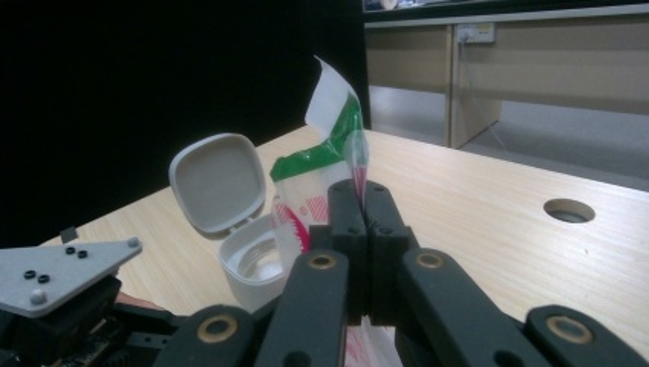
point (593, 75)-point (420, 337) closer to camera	point (420, 337)
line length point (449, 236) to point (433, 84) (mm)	1541
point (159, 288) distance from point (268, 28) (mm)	895
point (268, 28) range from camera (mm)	1041
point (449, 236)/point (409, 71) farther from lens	point (409, 71)
